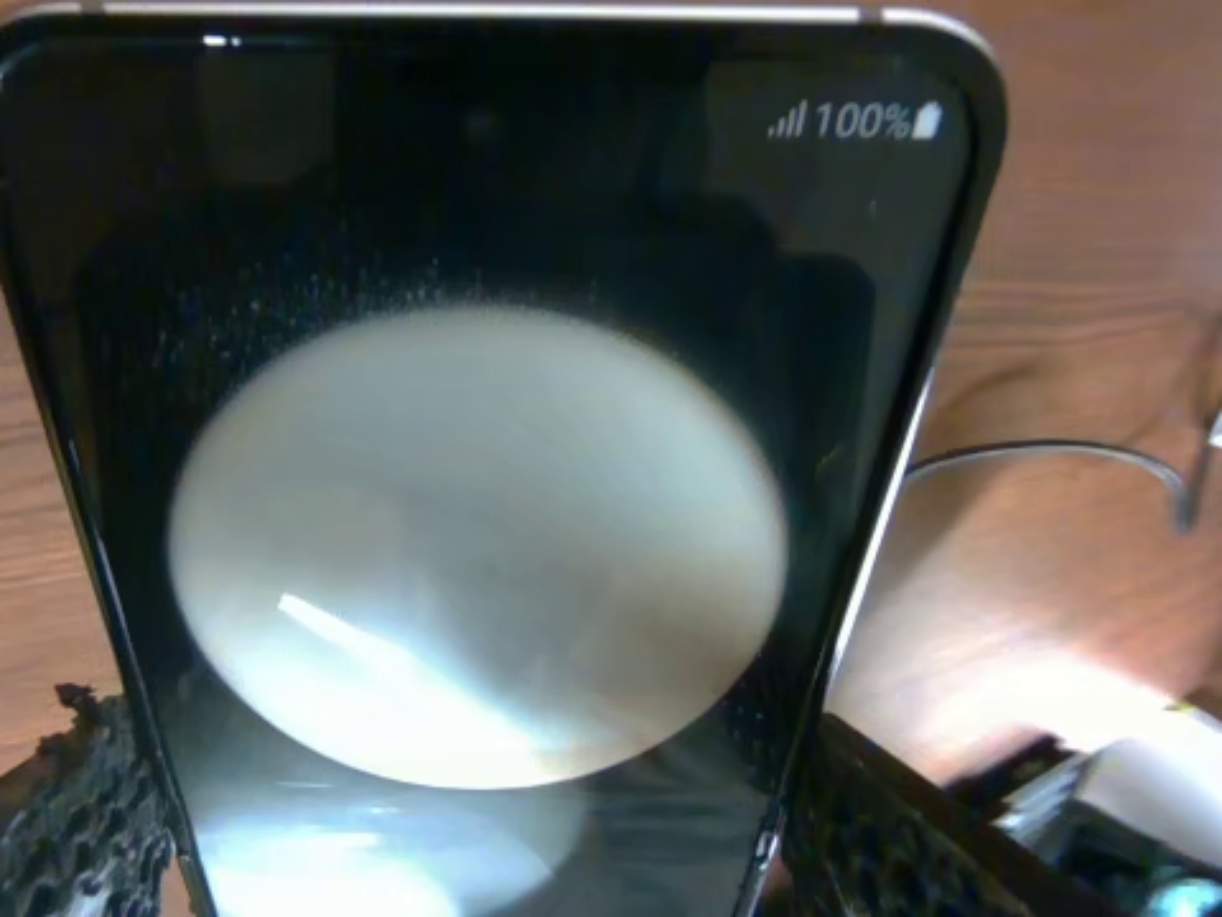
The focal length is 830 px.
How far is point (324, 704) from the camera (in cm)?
8.3
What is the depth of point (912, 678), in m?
0.44
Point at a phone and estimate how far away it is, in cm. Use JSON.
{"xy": [492, 268], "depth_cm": 6.3}
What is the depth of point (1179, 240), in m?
0.39
